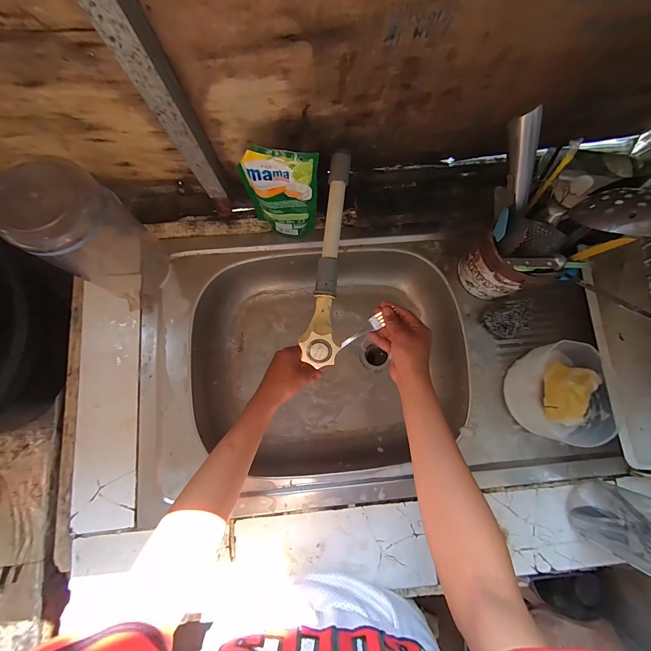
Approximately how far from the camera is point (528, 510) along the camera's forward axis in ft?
1.539

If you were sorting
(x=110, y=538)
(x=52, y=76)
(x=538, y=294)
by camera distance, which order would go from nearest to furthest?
(x=52, y=76) < (x=110, y=538) < (x=538, y=294)

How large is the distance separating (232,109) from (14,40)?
199 mm

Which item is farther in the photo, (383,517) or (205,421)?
(205,421)

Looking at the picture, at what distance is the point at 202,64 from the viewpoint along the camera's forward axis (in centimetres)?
31.6

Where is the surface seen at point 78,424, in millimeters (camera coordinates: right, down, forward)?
(-387, 154, 478)

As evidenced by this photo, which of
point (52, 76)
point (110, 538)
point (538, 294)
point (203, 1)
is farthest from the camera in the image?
point (538, 294)

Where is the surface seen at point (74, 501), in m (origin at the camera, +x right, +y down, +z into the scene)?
(-0.377, 0.264, 0.458)

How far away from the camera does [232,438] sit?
400mm

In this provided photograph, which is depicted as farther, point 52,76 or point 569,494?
point 569,494

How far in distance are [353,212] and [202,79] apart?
11.93 inches

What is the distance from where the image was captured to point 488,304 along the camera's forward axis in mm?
542

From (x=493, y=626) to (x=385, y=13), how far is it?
0.548 metres

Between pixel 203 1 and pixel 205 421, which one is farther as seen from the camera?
pixel 205 421

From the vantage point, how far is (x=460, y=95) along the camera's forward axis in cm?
40.7

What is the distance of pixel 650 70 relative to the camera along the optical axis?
1.350ft

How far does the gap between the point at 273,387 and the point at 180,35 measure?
0.410 metres

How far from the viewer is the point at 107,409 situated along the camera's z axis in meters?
0.481

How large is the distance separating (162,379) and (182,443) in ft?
0.353

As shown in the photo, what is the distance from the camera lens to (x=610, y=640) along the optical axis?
0.663 metres

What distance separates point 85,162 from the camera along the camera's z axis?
46.4cm

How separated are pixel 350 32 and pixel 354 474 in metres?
0.560

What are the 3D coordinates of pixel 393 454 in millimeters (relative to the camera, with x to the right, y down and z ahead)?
(126, 239, 567)
